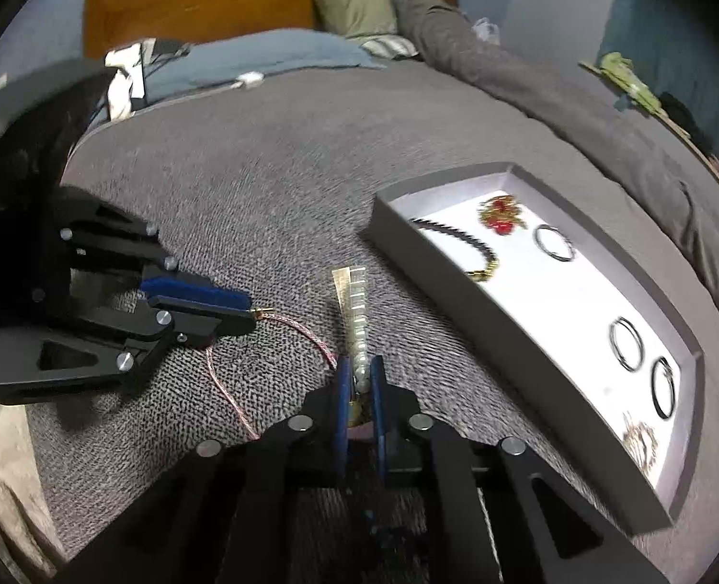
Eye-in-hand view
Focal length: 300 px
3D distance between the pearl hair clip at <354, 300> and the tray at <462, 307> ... 5.7 centimetres
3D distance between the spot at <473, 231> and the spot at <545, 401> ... 14.4 centimetres
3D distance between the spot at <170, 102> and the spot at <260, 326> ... 50.4 centimetres
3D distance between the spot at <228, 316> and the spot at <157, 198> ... 15.2 centimetres
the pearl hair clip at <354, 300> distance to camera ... 13.2 centimetres
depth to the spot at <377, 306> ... 16.2 centimetres
